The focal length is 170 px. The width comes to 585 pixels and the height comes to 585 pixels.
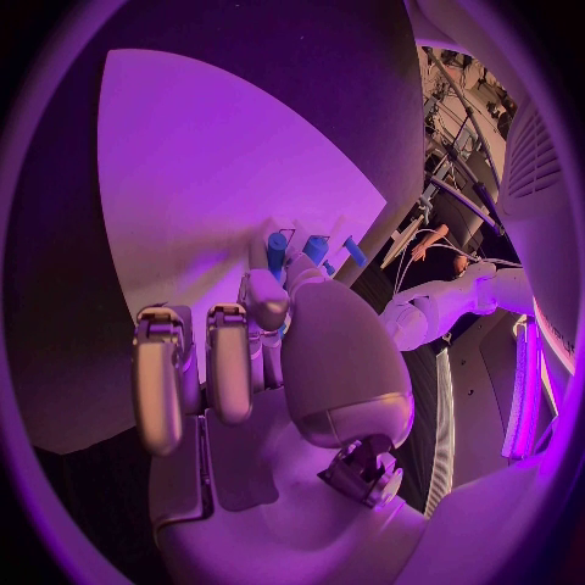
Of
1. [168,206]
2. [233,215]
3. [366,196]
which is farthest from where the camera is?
[366,196]

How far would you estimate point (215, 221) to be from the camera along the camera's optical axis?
9.6cm

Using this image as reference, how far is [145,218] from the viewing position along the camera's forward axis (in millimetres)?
63

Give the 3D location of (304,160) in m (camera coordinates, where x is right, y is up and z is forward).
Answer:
(0.012, 0.079, 0.108)

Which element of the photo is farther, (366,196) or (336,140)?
(366,196)

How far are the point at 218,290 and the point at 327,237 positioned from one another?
0.386ft

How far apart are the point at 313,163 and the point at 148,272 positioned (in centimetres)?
13.5

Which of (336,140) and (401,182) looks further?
(401,182)

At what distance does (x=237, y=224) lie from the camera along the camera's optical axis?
0.363 ft

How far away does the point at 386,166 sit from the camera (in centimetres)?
19.0

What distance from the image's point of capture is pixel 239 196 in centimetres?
9.7

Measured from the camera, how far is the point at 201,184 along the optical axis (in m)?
0.07

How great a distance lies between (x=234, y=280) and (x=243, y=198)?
0.226ft

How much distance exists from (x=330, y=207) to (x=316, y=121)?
0.290 ft

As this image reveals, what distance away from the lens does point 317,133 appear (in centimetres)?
9.7

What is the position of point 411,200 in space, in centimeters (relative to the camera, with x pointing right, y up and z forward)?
(42.3, 25.1, 43.9)

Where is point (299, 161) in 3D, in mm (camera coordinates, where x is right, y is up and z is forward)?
(8, 76, 106)

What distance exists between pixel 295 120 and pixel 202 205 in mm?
71

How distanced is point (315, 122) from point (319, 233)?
0.09m

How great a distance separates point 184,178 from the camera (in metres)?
0.07

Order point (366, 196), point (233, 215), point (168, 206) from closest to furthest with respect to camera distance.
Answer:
point (168, 206) → point (233, 215) → point (366, 196)

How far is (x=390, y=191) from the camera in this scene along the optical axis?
26.4 centimetres

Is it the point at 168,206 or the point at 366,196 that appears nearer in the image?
the point at 168,206
